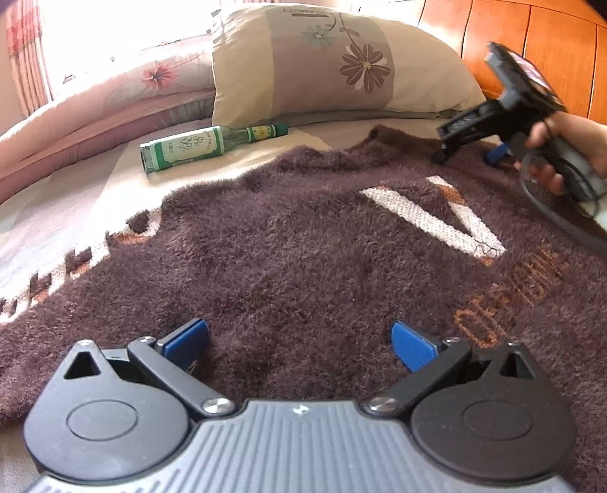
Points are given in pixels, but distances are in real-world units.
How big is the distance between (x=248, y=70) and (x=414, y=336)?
48.0cm

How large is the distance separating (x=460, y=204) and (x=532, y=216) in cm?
8.6

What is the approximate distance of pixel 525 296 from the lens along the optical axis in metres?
0.148

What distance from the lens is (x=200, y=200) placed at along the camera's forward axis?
0.245 meters

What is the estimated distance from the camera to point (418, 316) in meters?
0.150

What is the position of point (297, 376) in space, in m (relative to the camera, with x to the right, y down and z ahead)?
(-0.002, 0.059, 0.127)

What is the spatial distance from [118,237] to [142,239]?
0.093 ft

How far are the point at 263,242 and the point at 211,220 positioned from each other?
5.4 cm

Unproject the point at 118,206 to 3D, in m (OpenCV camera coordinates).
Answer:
(-0.226, -0.059, 0.295)

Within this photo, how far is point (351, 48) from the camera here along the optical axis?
42.1cm

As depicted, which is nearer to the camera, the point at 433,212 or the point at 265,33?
the point at 433,212

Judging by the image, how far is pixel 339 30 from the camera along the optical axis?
0.416m

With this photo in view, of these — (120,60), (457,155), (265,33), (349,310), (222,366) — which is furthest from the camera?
(120,60)

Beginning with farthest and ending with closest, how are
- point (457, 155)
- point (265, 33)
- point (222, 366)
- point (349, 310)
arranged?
point (265, 33)
point (457, 155)
point (349, 310)
point (222, 366)

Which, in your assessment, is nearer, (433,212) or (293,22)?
(433,212)

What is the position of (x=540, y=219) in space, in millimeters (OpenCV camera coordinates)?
(242, -35, 208)

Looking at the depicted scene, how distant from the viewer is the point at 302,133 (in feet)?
1.431

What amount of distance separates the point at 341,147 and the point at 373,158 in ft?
0.259

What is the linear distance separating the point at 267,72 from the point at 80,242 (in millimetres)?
387

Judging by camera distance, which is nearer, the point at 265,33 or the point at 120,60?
the point at 265,33

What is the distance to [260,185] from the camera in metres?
0.281

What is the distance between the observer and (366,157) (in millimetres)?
311

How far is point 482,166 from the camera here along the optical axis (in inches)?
11.43
